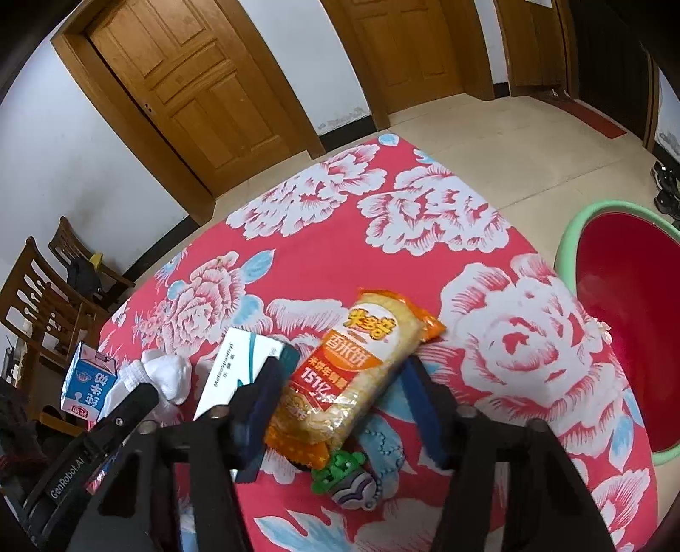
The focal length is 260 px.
Locate the snack packet in 3D relative to the camera. Output x, y, z in centimetres, where the axes are x right, y down, z forward.
[-0.3, 4.0, 10.6]

